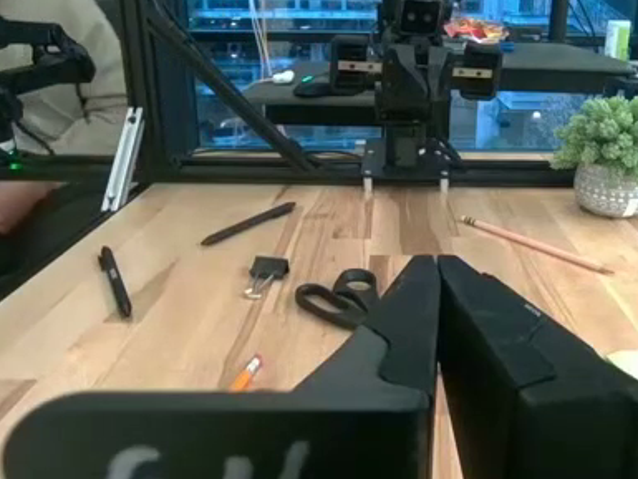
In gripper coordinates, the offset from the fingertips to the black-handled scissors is 0.052 metres left, 0.200 metres down and 0.290 metres forward.
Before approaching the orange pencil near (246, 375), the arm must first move 0.111 metres left and 0.198 metres down.
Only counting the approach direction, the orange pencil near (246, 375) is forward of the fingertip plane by 0.202 metres.
